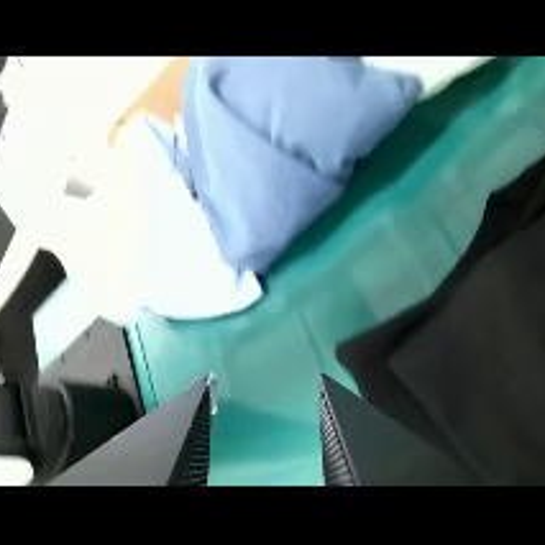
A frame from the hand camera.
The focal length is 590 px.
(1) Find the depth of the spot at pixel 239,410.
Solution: Approximately 0.443 metres.
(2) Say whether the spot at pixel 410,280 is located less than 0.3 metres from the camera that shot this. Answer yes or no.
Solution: No
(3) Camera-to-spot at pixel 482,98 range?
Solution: That's 0.370 metres.
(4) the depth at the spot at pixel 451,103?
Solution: Roughly 0.383 metres.
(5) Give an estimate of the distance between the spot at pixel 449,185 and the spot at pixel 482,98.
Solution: Approximately 0.055 metres.
